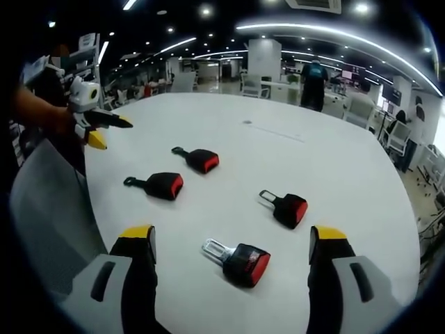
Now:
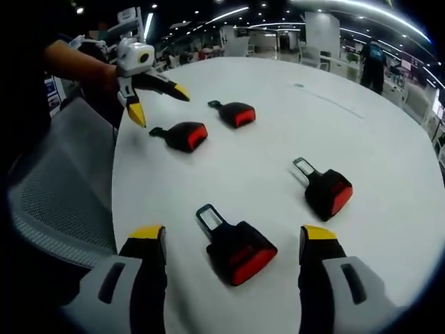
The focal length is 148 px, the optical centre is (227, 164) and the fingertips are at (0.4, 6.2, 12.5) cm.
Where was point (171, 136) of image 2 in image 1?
[151, 187]
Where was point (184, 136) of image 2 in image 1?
[166, 187]
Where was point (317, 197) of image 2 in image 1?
[283, 214]
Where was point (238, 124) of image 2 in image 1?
[206, 169]
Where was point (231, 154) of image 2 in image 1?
[208, 197]
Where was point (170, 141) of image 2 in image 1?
[151, 192]
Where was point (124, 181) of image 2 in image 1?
[111, 229]
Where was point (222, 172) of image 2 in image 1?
[206, 213]
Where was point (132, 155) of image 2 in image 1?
[111, 205]
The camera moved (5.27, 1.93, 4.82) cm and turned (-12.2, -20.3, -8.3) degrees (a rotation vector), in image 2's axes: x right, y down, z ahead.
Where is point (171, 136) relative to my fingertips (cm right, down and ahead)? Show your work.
Same point in image 1: (151, 187)
Lens distortion: too large to triangulate
Depth by eye ≈ 24.8 cm
Right of the camera ≈ -10.0 cm
Down from the camera ≈ -5.1 cm
From the fingertips = (right, down, depth) − fingertips = (-10.0, -5.1, 24.8) − (0.4, 6.2, 12.5) = (-10.4, -11.3, 12.3) cm
Between the fingers? no
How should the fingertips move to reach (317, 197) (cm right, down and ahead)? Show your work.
Same point in image 1: (283, 214)
Lens distortion: too large to triangulate
Depth by eye ≈ 13.7 cm
Right of the camera ≈ 9.9 cm
Down from the camera ≈ 3.6 cm
From the fingertips = (right, down, depth) − fingertips = (9.9, 3.6, 13.7) − (0.4, 6.2, 12.5) = (9.5, -2.6, 1.2) cm
Between the fingers? no
